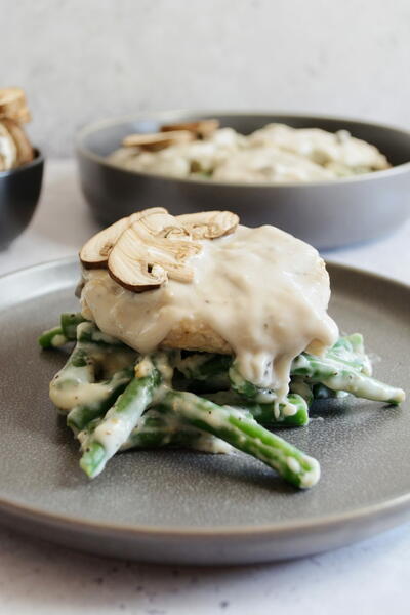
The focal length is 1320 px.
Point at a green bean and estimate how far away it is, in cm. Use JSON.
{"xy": [245, 436], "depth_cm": 50.6}
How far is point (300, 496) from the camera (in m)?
0.484
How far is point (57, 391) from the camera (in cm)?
53.4
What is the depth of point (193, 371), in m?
0.536
